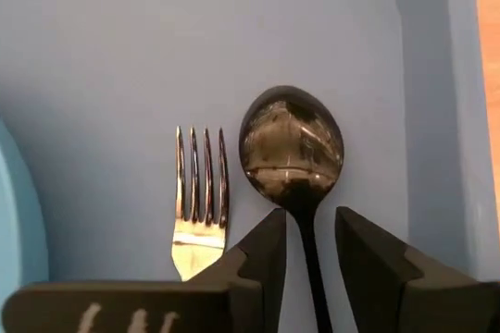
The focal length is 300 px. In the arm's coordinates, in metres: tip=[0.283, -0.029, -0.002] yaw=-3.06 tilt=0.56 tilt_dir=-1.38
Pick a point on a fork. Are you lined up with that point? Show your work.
Fork: pixel (199, 247)
Spot straight below the gripper: (309, 218)
Offset right in the image ≈ -0.042 m
Offset up in the image ≈ -0.011 m
Image right, in the arm's axes = (cos(yaw), sin(yaw)) = (cos(-3.06), sin(-3.06)) = (-0.997, -0.082)
Image up, in the arm's axes = (-sin(yaw), cos(yaw)) = (0.082, -0.997)
Move = offset right · image right + offset up · image up = -0.042 · (-0.997, -0.082) + (-0.011) · (0.082, -0.997) = (0.041, 0.014) m
New position = tip + move = (0.283, -0.029) + (0.041, 0.014) = (0.324, -0.015) m
Length of the move = √(0.041² + 0.014²) = 0.043 m
Lined up (within 0.02 m)? 0.043 ≥ 0.02, so no
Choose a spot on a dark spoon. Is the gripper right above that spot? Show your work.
Dark spoon: pixel (290, 147)
Spot straight below the gripper: (309, 218)
Offset right in the image ≈ -0.007 m
Offset up in the image ≈ 0.026 m
Image right, in the arm's axes = (cos(yaw), sin(yaw)) = (cos(-3.06), sin(-3.06)) = (-0.997, -0.082)
Image up, in the arm's axes = (-sin(yaw), cos(yaw)) = (0.082, -0.997)
Move = offset right · image right + offset up · image up = -0.007 · (-0.997, -0.082) + 0.026 · (0.082, -0.997) = (0.009, -0.025) m
New position = tip + move = (0.283, -0.029) + (0.009, -0.025) = (0.292, -0.054) m
Length of the move = √(0.009² + (-0.025)²) = 0.027 m
Lined up (within 0.02 m)? 0.027 ≥ 0.02, so no
